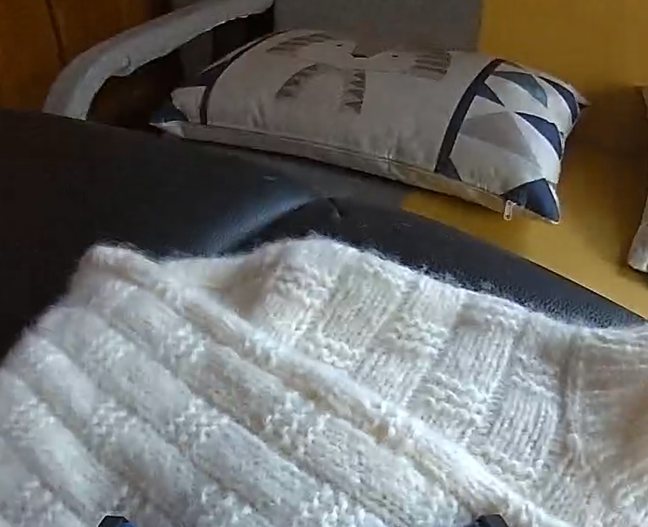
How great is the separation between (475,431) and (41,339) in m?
0.131

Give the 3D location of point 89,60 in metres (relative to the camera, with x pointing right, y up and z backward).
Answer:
(-0.297, 0.283, -0.627)

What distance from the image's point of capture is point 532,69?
70.0 cm

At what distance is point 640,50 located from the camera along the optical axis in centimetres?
63.4

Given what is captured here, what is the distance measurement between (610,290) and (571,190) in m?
0.187

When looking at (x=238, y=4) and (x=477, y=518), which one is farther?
(x=238, y=4)

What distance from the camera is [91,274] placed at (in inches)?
6.76

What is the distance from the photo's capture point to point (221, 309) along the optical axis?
0.153 metres

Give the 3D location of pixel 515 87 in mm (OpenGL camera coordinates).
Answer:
(232, 226, -611)

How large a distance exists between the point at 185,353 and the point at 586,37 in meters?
0.770

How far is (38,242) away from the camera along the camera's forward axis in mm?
252

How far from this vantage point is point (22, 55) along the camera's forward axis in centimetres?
101.2

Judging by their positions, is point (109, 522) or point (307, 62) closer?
point (109, 522)

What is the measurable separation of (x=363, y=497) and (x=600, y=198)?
63.1 cm

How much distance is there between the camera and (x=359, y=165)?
61.3 centimetres

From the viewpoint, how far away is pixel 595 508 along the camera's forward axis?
0.115m

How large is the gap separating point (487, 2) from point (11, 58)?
0.954 m

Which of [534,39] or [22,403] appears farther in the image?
[534,39]

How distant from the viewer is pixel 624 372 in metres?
0.141

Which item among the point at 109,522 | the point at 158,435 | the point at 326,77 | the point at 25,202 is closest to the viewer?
the point at 109,522

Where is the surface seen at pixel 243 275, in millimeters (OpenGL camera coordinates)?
(-27, -4, -179)

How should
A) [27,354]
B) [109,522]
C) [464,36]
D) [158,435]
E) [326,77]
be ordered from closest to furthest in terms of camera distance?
[109,522] → [158,435] → [27,354] → [326,77] → [464,36]

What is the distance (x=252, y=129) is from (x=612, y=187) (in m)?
0.469
